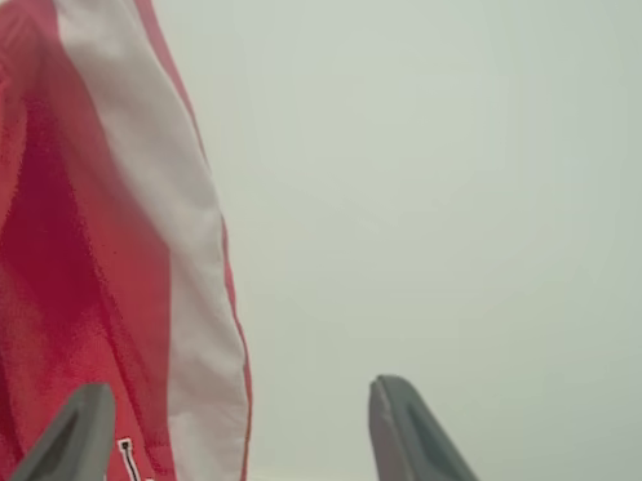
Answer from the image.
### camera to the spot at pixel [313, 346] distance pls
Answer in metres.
about 0.729 metres

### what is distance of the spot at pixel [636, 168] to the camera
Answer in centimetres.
about 58.5 centimetres

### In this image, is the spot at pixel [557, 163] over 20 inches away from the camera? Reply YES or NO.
YES

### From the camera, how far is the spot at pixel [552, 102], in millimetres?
about 588 millimetres

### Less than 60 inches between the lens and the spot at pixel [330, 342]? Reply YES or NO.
YES

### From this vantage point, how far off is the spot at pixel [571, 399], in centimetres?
about 66.4 centimetres

